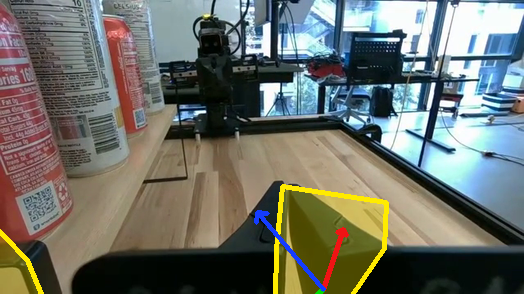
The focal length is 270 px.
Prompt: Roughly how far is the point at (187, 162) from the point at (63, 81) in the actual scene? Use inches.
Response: 16.4

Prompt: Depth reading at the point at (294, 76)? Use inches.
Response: 46.8

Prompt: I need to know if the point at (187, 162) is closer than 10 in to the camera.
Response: No.

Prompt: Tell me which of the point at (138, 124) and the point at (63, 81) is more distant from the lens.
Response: point at (138, 124)

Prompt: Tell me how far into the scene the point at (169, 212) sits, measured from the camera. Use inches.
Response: 16.2

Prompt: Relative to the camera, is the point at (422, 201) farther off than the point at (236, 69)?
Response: No.

